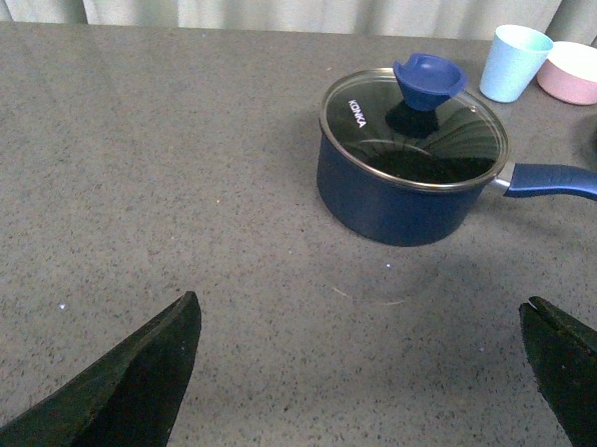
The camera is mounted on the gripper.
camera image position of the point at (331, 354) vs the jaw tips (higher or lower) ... Lower.
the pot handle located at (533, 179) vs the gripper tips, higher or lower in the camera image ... Higher.
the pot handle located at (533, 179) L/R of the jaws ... Right.
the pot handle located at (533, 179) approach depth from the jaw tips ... 9.1 in.
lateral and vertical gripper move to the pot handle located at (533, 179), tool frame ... Right by 6.8 in and down by 2.6 in.
